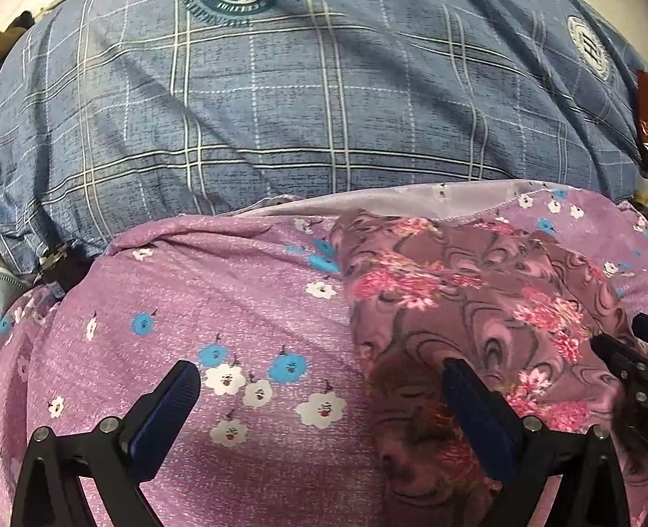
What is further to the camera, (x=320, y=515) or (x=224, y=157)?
(x=224, y=157)

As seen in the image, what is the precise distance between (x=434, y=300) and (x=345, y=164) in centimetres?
17.6

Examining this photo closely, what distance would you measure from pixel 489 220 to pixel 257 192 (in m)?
0.236

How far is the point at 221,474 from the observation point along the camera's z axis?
106 mm

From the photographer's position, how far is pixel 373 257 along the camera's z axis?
175 mm

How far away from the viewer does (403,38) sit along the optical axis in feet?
0.724

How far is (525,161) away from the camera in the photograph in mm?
267

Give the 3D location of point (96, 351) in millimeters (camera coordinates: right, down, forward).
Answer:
(-172, 63, 159)

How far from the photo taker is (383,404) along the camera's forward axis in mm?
118

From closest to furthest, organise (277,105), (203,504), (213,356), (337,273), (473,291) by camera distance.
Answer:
1. (203,504)
2. (473,291)
3. (213,356)
4. (337,273)
5. (277,105)

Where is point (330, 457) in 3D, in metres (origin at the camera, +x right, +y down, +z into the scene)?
(0.003, 0.093, 0.116)

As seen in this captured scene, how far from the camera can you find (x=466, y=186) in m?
0.276

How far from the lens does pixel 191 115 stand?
0.235m

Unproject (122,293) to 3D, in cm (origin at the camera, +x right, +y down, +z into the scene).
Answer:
(-17.8, 2.4, 20.9)

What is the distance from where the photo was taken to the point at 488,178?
0.921 ft

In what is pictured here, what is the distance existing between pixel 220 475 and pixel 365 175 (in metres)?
0.271

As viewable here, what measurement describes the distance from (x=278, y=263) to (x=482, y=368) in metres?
0.165

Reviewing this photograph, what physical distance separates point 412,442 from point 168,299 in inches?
7.71

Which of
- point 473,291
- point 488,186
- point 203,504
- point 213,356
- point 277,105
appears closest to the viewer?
point 203,504

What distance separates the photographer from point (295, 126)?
0.824ft

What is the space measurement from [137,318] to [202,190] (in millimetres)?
137

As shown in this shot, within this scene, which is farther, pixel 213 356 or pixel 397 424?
pixel 213 356

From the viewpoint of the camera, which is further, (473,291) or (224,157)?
(224,157)
